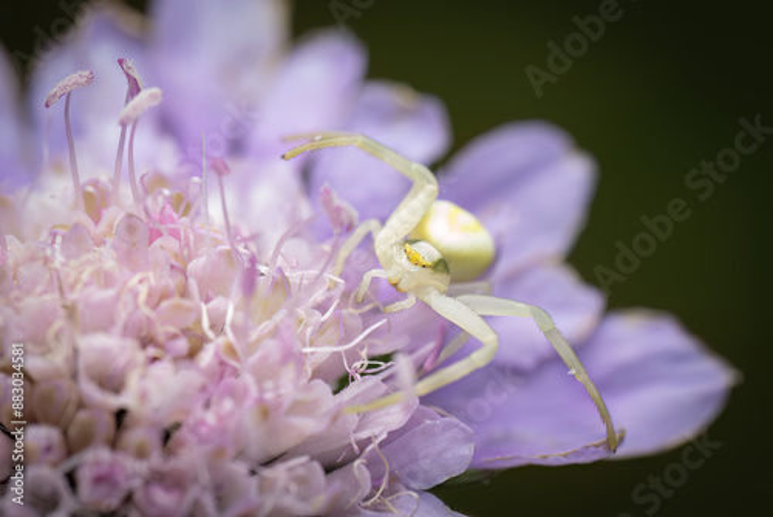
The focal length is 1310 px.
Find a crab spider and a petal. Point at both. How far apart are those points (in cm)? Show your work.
Crab spider: pixel (436, 273), depth ≈ 5.0 cm
Petal: pixel (568, 417), depth ≈ 5.3 cm
Difference in the image plane ≈ 0.8 cm
Depth difference = 5.3 - 5.0 = 0.3 cm
Total distance = √(difference in the image plane² + depth difference²) = √(0.8² + 0.3²) = 0.9 cm
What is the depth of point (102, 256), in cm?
4.7
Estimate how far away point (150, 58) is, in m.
0.06
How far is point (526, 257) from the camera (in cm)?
5.8
